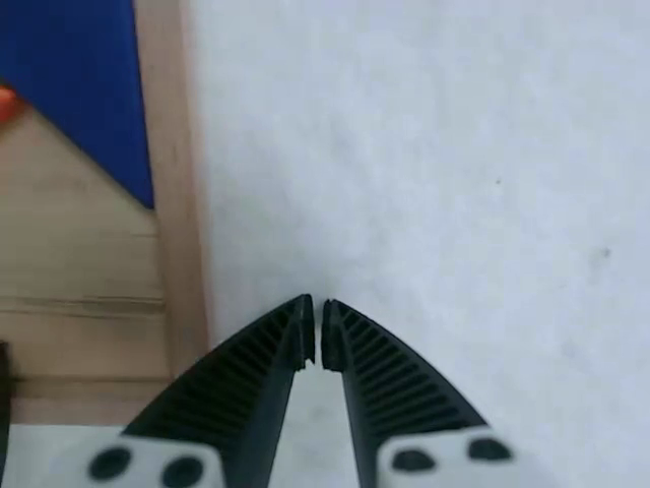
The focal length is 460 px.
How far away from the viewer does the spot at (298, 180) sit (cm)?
11.3cm
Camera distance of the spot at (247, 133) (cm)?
10.9cm
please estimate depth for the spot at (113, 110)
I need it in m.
0.102m
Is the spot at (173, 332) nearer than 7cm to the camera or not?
nope
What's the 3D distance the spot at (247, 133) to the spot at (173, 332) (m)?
0.057m
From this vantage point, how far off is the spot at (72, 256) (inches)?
4.6in
